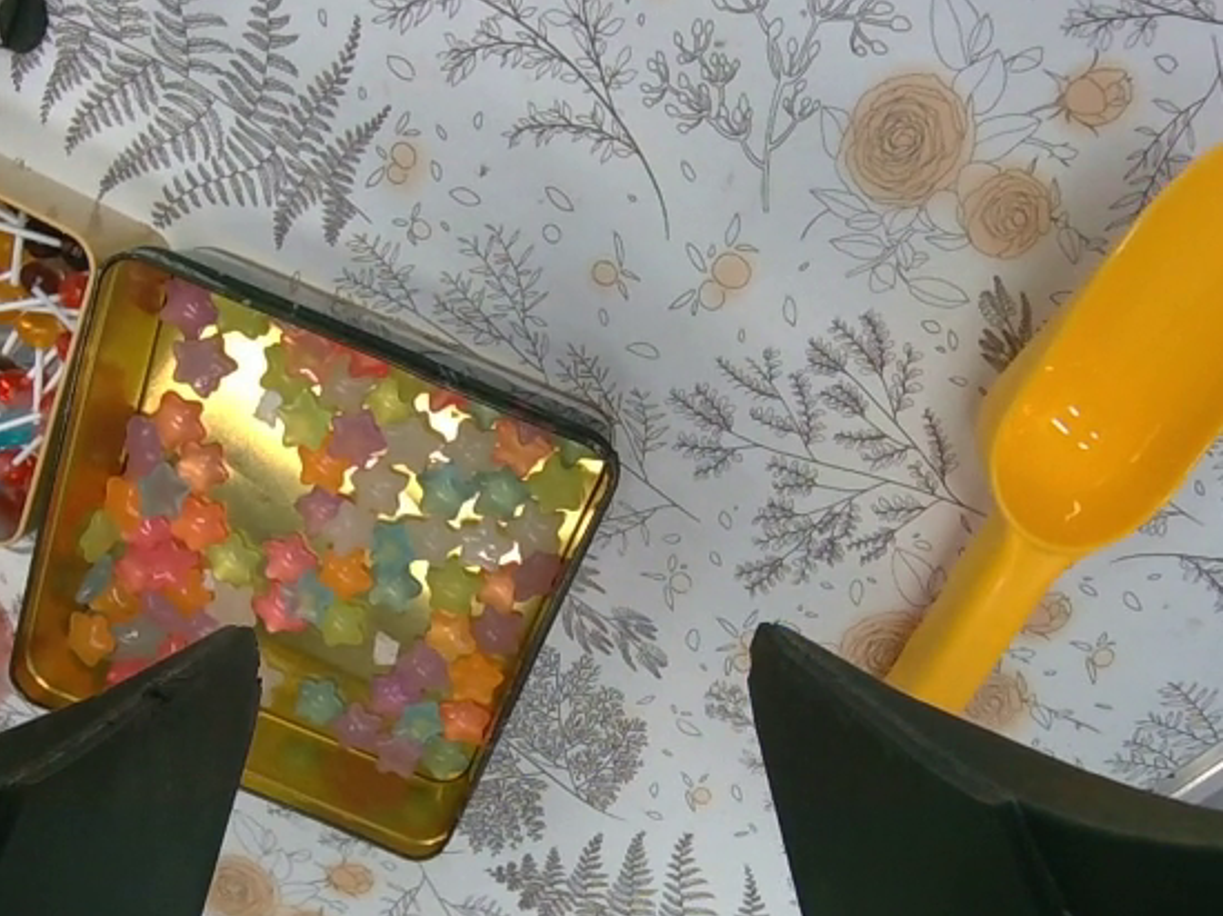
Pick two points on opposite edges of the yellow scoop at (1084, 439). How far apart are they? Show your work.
Real size ≈ 6.1 cm
Endpoints: (1007, 372), (1160, 505)
Apparent size = √((1160 - 1007)² + (505 - 372)²) = 203 px
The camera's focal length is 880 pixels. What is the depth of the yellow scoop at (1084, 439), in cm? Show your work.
Depth = focal length · real size / apparent size = 880 · 6.1 / 203 = 26.4 cm
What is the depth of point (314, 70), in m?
0.29
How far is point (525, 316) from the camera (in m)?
0.31
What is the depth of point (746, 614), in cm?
33.2
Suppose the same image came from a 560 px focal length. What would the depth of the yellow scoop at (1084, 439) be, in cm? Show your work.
Depth = focal length · real size / apparent size = 560 · 6.1 / 203 = 16.8 cm
